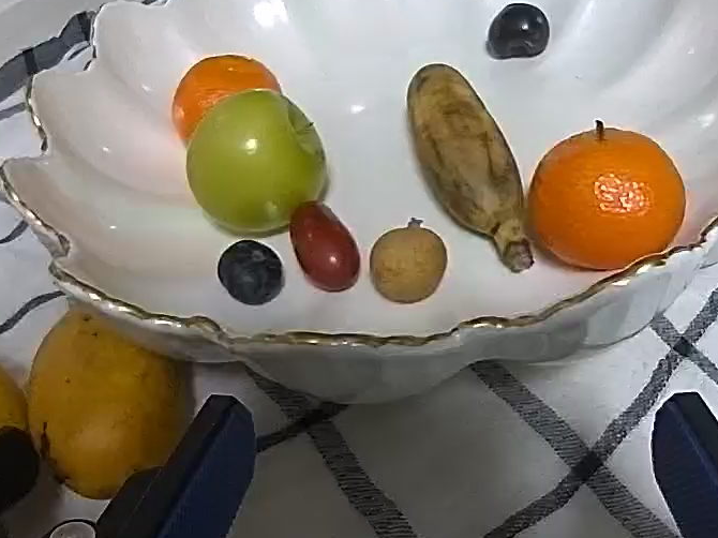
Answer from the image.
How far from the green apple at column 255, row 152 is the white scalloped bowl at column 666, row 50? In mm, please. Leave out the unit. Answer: 177
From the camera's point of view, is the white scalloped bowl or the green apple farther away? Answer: white scalloped bowl
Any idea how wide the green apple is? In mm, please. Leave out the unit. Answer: 46
